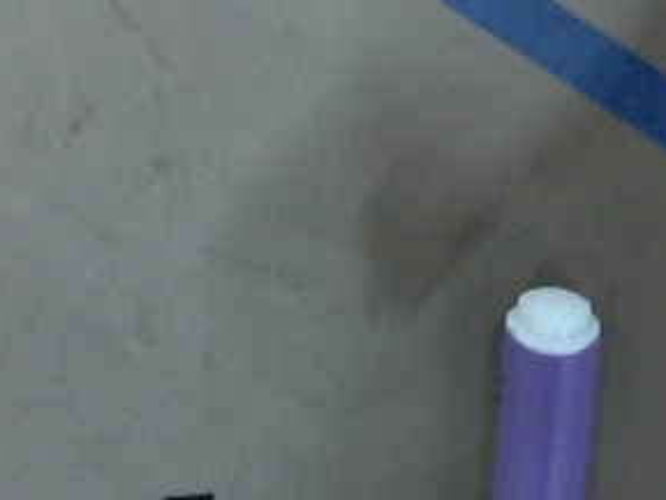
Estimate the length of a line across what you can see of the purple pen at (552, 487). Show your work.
Physical size ~ 1.5 cm
Opposite edges: (496, 484), (583, 490)
Apparent size = sqrt((583 - 496)**2 + (490 - 484)**2) = 87 px
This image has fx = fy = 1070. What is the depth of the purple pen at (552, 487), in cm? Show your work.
Depth = focal length * physical size / apparent size = 1070 * 1.5 / 87 = 18.4 cm
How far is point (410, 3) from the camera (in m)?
0.169
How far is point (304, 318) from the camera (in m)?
0.187
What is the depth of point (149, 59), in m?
0.175
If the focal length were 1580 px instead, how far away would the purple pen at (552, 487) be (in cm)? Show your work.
Depth = focal length * physical size / apparent size = 1580 * 1.5 / 87 = 27.2 cm
